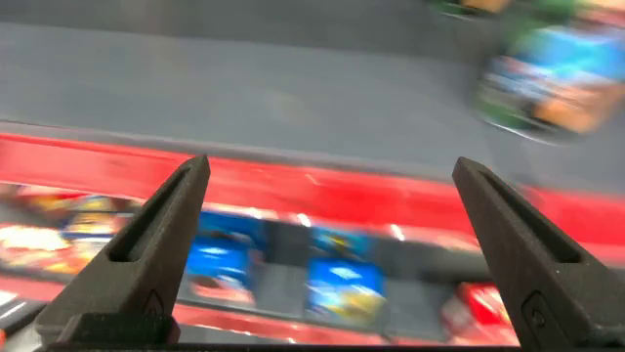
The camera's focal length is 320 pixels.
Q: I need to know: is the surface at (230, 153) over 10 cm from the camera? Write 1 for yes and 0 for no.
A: 1
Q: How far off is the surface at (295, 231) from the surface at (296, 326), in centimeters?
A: 17.4
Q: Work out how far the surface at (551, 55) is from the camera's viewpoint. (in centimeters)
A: 19.1
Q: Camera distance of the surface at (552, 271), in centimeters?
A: 7.4
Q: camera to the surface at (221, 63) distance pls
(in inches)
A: 11.6
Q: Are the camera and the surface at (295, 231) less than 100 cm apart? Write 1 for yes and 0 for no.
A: 1
